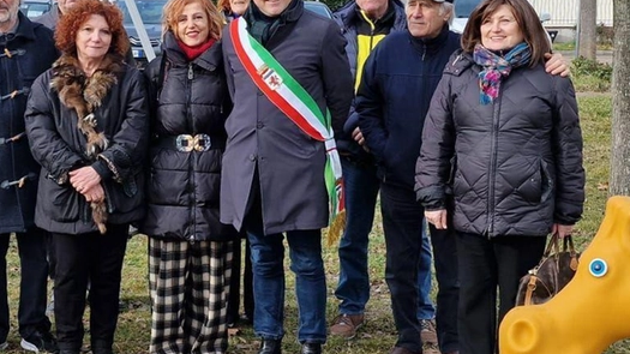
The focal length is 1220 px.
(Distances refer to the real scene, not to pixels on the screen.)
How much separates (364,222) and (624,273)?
3.20 meters

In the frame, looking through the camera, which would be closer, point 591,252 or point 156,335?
point 591,252

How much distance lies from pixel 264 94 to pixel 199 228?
2.32ft

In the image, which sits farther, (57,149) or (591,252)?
(57,149)

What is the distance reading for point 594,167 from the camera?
11353mm

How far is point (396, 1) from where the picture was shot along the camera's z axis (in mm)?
6159

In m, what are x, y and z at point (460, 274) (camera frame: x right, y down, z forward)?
(0.60, 0.41, 5.12)

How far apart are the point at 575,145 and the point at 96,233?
2.08 meters

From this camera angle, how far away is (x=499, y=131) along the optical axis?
15.9ft

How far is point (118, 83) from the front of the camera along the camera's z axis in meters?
5.32

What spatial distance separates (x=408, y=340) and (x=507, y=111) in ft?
4.35

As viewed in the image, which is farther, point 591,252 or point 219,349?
point 219,349

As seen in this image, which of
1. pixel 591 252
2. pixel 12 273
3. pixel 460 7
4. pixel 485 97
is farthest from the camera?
pixel 460 7

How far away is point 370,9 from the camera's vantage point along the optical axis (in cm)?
596

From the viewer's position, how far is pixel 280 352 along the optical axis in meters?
5.37

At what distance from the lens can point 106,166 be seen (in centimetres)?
520

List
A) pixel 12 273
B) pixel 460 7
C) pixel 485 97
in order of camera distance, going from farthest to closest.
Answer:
pixel 460 7
pixel 12 273
pixel 485 97

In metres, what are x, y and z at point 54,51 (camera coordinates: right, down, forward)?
(-1.21, -0.58, 5.66)

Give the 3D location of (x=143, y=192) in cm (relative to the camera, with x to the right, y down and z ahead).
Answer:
(-76, 7, 541)

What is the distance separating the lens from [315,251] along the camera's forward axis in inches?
207

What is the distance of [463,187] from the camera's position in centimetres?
499

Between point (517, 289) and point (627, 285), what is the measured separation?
210 centimetres

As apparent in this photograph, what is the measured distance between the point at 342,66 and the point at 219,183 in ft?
2.43
